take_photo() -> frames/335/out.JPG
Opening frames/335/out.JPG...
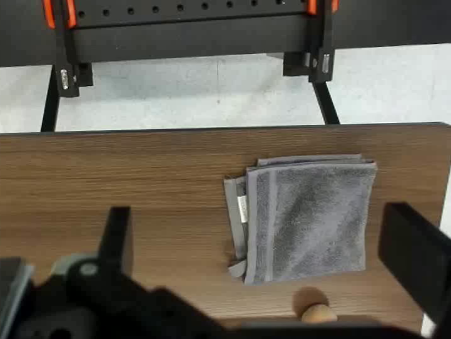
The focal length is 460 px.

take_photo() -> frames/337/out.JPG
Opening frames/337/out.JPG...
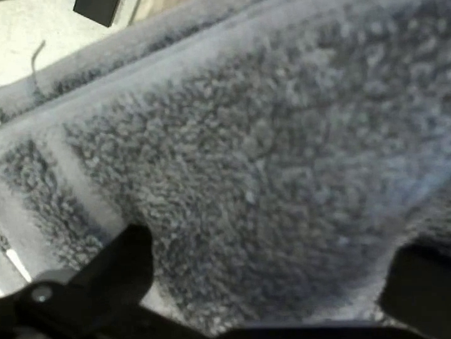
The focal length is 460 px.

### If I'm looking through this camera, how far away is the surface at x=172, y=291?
Approximately 14.6 cm.

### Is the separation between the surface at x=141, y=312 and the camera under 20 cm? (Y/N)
Y

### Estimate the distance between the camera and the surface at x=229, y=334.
About 8.8 cm from the camera.

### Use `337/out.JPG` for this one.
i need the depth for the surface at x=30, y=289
Somewhere near 10.2 cm.

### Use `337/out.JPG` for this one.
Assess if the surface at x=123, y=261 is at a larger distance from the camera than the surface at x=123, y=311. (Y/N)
Y

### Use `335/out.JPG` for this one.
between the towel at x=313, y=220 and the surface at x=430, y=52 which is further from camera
the surface at x=430, y=52

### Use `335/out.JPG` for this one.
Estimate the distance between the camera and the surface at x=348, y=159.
I'd estimate 60.1 cm.

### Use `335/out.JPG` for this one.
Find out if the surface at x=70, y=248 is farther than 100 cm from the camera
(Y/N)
N

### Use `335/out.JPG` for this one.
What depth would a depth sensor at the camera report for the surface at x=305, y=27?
Depth: 50.1 cm.

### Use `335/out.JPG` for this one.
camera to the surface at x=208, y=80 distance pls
130.2 cm from the camera.

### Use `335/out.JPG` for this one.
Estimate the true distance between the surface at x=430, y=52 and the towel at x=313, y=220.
About 87.0 cm apart.

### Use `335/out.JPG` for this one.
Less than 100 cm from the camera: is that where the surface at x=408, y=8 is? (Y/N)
Y

